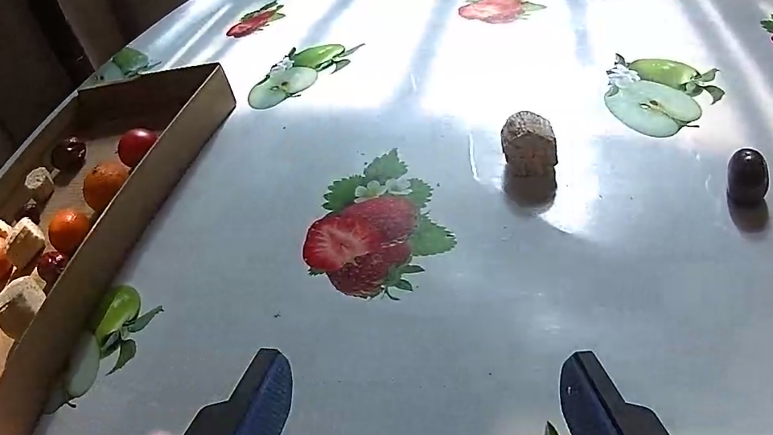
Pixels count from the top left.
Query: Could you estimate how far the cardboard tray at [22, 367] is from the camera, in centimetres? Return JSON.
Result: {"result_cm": 18.1}
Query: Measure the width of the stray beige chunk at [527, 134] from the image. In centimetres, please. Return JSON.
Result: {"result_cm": 2.6}
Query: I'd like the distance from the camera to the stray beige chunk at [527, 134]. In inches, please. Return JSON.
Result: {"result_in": 8.9}
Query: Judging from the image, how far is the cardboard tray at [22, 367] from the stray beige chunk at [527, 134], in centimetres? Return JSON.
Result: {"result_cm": 27.9}
